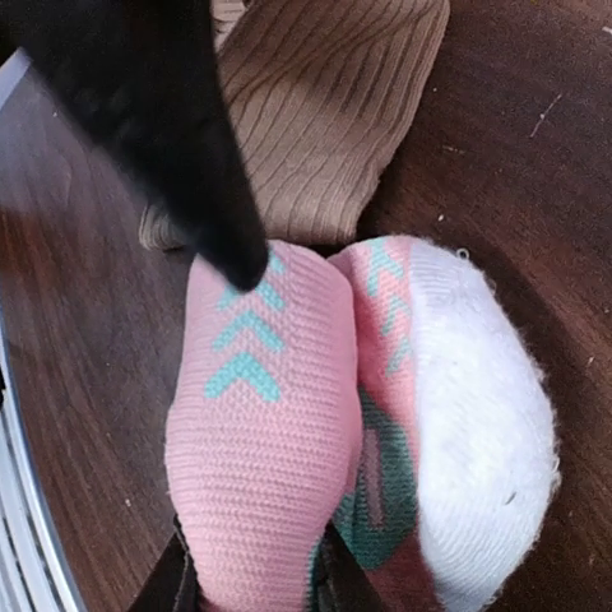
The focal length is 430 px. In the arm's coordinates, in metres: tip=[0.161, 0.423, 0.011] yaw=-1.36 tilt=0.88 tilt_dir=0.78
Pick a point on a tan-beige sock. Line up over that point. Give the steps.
Tan-beige sock: at (328, 115)
Where the gripper would land: (274, 528)
Offset right in the image ≈ 0.026 m
Offset up in the image ≈ 0.105 m
Image right, in the arm's axes = (cos(yaw), sin(yaw)) = (cos(-1.36), sin(-1.36)) = (0.209, -0.978)
Image up, in the arm's axes = (-sin(yaw), cos(yaw)) = (0.978, 0.209)
Move = offset right × image right + offset up × image up = 0.026 × (0.209, -0.978) + 0.105 × (0.978, 0.209) = (0.108, -0.003) m
New position = tip + move = (0.161, 0.423) + (0.108, -0.003) = (0.269, 0.420) m
Distance to move = √(0.108² + (-0.003)²) = 0.108 m
Lined up already (within 0.02 m)? 0.108 ≥ 0.02, so no
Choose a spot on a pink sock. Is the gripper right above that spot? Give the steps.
Pink sock: at (264, 434)
Where the gripper would land: (274, 528)
Offset right in the image ≈ 0.018 m, ignoring height (the point only appears left of the landing spot because of the viewpoint)
Offset up in the image ≈ 0.026 m
Image right, in the arm's axes = (cos(yaw), sin(yaw)) = (cos(-1.36), sin(-1.36)) = (0.209, -0.978)
Image up, in the arm's axes = (-sin(yaw), cos(yaw)) = (0.978, 0.209)
Move = offset right × image right + offset up × image up = 0.018 × (0.209, -0.978) + 0.026 × (0.978, 0.209) = (0.029, -0.012) m
New position = tip + move = (0.161, 0.423) + (0.029, -0.012) = (0.190, 0.411) m
Distance to move = √(0.029² + (-0.012)²) = 0.031 m
Lined up (within 0.02 m)? 0.031 ≥ 0.02, so no
